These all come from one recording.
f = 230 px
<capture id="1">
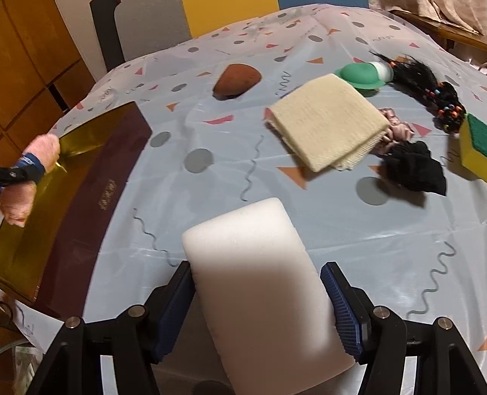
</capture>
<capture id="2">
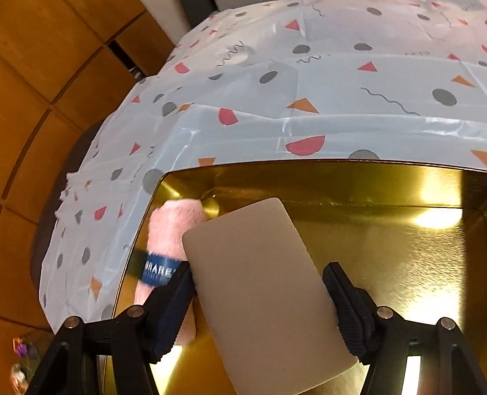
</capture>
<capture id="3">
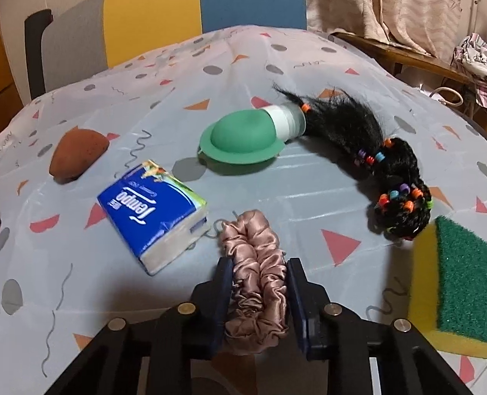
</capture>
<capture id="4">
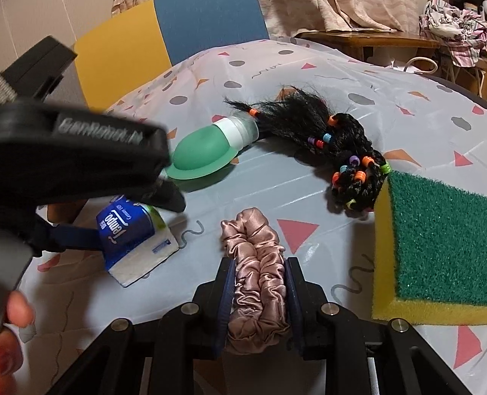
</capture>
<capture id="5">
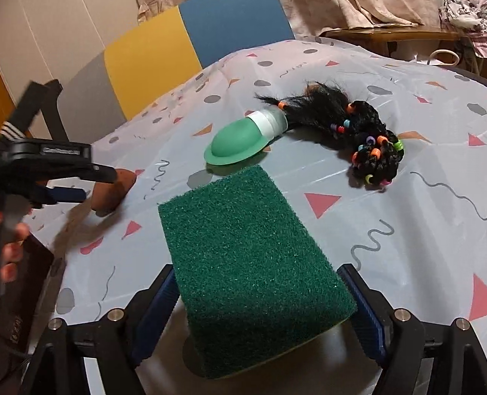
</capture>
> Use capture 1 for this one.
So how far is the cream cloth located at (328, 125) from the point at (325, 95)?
They're about 3.9 centimeters apart.
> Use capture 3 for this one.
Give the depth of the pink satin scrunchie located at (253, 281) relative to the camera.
Maybe 10.4 centimeters.
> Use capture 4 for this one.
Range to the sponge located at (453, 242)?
6.7 centimeters.
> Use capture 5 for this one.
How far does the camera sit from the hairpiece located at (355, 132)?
16.4 centimeters.
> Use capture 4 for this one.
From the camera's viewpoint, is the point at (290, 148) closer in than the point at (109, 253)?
no
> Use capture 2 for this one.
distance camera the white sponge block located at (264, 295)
9.2 centimeters or so.
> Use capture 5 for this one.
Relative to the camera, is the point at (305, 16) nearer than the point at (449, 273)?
no
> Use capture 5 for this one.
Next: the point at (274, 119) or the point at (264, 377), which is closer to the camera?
The nearer one is the point at (264, 377).
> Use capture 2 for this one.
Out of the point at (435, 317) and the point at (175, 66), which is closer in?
Should be the point at (435, 317).
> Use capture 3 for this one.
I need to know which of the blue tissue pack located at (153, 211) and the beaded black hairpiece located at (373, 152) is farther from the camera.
The beaded black hairpiece is farther.
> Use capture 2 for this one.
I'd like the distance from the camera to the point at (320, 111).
Depth: 21.7 centimeters.
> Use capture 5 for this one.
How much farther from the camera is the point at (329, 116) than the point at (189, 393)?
It's 10.4 centimeters farther away.
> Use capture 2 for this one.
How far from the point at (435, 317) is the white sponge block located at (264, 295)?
Estimated: 12.1 centimeters.
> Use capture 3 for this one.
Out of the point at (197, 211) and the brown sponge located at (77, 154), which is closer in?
The point at (197, 211), by the look of it.
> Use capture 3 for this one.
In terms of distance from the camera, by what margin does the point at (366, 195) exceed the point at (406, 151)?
The point at (366, 195) is 2.6 centimeters farther back.
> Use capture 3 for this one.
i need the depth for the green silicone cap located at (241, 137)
17.8 centimeters from the camera.
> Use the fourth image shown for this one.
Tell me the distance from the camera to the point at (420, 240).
About 7.2 centimeters from the camera.
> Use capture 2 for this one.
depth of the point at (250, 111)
That's 25.4 centimeters.
